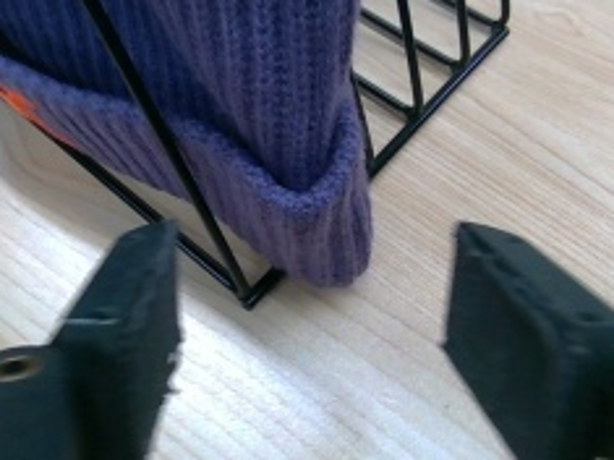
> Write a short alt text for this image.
Purple knitwear in a black wire rack, seen between a gripper's open fingers.
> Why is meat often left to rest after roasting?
Resting helps the meat keep more of its juices when it is cut.
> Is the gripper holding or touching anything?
No, its fingers are open and there is nothing between their tips.
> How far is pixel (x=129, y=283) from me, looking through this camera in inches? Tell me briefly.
Close to 3.1 inches.
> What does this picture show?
A purple ribbed knit item with a folded edge sits in a black wire rack on a light wood-grain surface, with two dark gripper fingers in the foreground.
